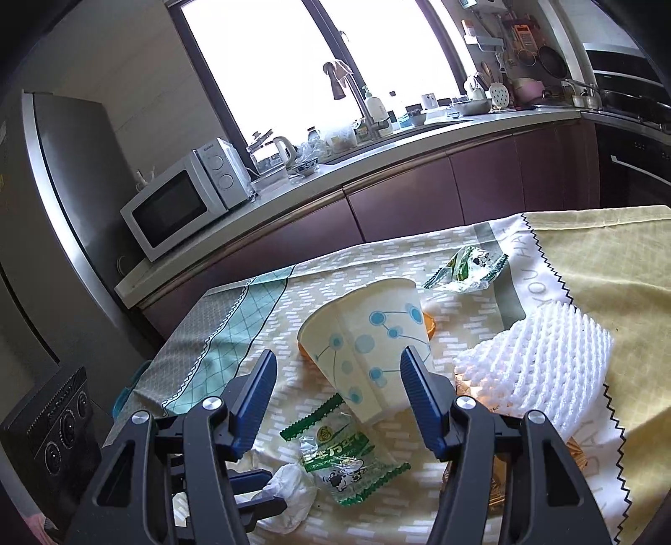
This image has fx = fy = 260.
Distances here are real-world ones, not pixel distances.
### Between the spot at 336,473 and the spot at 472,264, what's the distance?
19.6 centimeters

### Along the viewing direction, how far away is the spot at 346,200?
64.7 centimeters

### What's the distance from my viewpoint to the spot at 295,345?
27.1 centimeters

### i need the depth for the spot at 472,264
20.6 centimeters

